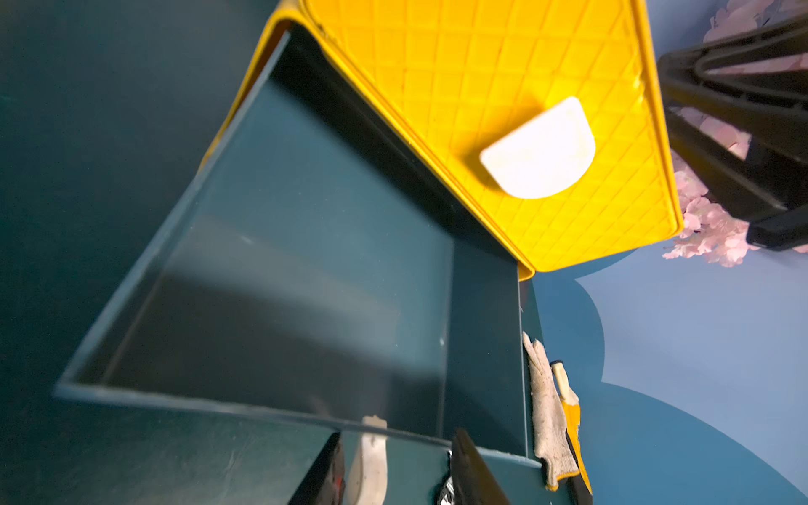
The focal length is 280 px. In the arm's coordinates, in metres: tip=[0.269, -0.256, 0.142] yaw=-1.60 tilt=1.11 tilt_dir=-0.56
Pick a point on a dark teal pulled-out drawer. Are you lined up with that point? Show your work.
Dark teal pulled-out drawer: at (481, 349)
Spot straight below the gripper: (252, 414)
Error right in the picture ≈ 0.100 m
Error up in the picture ≈ 0.037 m
Picture right, in the arm's axes = (cos(yaw), sin(yaw)) = (cos(-1.60), sin(-1.60)) = (-0.029, -1.000)
Picture up, in the arm's axes = (-sin(yaw), cos(yaw)) = (1.000, -0.029)
Move = error right × picture right + error up × picture up = 0.100 × (-0.029, -1.000) + 0.037 × (1.000, -0.029) = (0.034, -0.101) m
New position = tip + move = (0.269, -0.256) + (0.034, -0.101) = (0.303, -0.357) m
Distance to move = √(0.034² + (-0.101)²) = 0.107 m
Lined up (within 0.02 m)? 0.107 ≥ 0.02, so no
